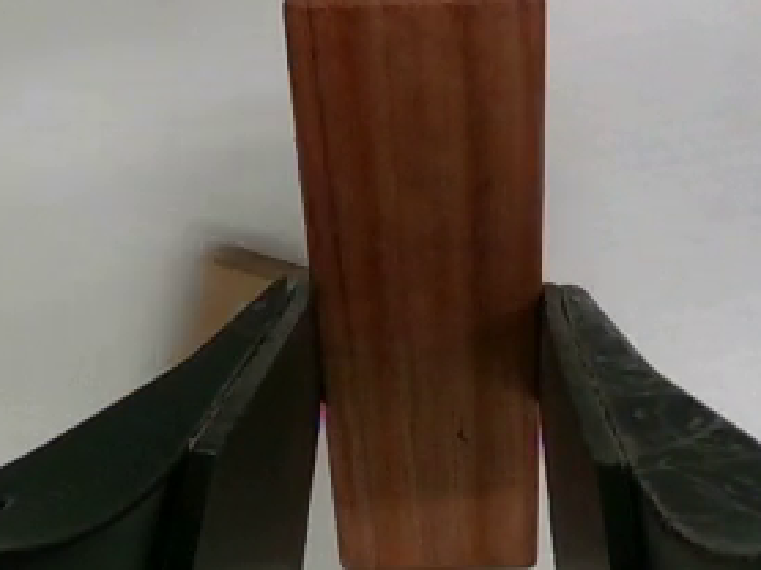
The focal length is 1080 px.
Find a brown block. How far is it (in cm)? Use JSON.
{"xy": [411, 58], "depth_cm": 12.3}
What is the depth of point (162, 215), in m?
0.26
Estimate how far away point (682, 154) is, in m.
0.26
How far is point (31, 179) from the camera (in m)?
0.26
